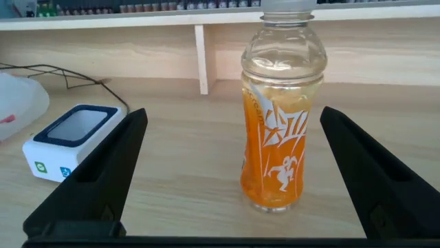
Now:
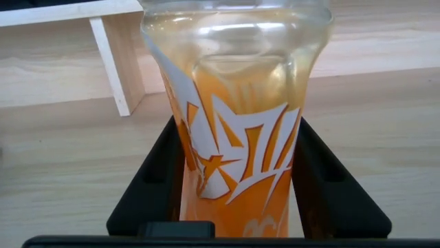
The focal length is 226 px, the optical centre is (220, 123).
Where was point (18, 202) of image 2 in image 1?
[150, 138]
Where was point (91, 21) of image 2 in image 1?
[196, 26]
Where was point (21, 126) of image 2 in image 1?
[134, 92]
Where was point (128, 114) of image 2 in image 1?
[206, 93]
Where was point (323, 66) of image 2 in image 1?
[370, 75]
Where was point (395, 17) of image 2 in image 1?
out of view
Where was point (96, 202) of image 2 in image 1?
[195, 145]
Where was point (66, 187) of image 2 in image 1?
[175, 134]
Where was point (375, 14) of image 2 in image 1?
[427, 34]
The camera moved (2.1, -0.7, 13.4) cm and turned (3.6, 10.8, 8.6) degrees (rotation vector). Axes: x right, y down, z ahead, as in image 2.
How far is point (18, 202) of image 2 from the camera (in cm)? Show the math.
In image 1: (150, 138)
Lens distortion: small
With the camera's turn undone = (150, 138) rotated by (-3.6, -10.8, -8.6) degrees = (104, 169)
Disparity in x = 104 - 18 = 86 px
Pixels from centre = 104 - 220 = -116 px
Depth = (focal length * move right - pixels from centre * move ahead) / disparity = (226 * 2.1 - (-116) * 13.4) / 86 = (474.6 - (-1554.4)) / 86 = 2029 / 86 = 23.6 cm
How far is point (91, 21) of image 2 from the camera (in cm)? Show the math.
In image 1: (196, 26)
Lens distortion: small
With the camera's turn undone = (196, 26) rotated by (-3.6, -10.8, -8.6) degrees = (139, 46)
Disparity in x = 139 - 91 = 48 px
Pixels from centre = 139 - 220 = -81 px
Depth = (focal length * move right - pixels from centre * move ahead) / disparity = (226 * 2.1 - (-81) * 13.4) / 48 = (474.6 - (-1085.4)) / 48 = 1560 / 48 = 32.5 cm
